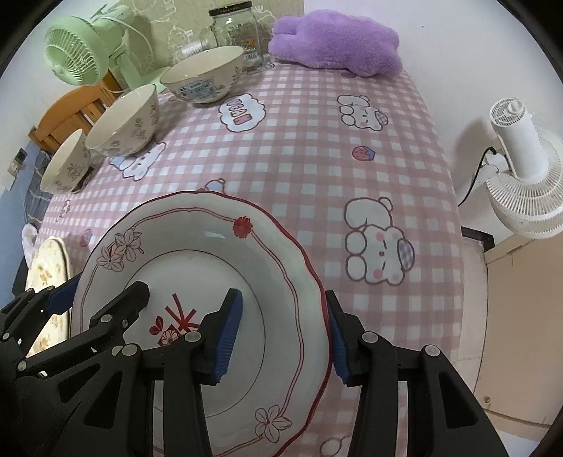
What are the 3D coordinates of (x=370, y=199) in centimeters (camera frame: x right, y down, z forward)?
(8.2, -3.7, 18.3)

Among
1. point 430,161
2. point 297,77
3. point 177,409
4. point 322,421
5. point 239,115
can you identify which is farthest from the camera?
point 297,77

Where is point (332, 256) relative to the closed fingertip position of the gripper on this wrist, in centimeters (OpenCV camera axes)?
(4.1, -2.5, 3.9)

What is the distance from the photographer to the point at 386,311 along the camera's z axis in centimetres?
14.8

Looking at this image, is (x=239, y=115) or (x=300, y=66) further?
(x=300, y=66)

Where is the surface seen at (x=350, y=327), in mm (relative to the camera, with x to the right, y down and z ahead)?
(32, 38, 87)

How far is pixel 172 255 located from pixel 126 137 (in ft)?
0.595

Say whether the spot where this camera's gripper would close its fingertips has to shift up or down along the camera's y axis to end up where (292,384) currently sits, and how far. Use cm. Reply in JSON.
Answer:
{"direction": "down", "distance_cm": 3.6}

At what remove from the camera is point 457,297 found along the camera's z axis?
140 millimetres

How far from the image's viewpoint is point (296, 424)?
0.256ft

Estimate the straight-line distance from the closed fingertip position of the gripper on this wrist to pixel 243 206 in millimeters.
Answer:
63

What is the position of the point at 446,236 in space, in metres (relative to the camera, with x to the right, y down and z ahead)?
(0.157, -0.005, 0.161)

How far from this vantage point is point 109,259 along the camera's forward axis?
12.3 centimetres

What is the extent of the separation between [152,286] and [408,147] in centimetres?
28.5

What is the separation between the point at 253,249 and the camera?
123mm

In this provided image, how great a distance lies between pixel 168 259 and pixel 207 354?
0.294ft

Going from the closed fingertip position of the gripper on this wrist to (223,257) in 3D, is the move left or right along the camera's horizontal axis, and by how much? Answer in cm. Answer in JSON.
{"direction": "left", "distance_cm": 3.7}

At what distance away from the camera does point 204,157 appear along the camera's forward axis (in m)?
0.223

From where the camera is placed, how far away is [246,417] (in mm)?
96

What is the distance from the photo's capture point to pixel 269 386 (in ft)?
0.336

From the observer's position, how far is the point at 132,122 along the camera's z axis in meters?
0.182

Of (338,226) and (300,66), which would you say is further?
(300,66)

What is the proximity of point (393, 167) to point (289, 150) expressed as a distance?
11.1 centimetres

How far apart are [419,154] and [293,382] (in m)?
0.251

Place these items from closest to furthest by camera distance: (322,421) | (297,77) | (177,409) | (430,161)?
1. (177,409)
2. (322,421)
3. (430,161)
4. (297,77)

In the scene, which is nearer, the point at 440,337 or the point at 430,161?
the point at 440,337

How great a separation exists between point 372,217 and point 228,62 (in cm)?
24.2
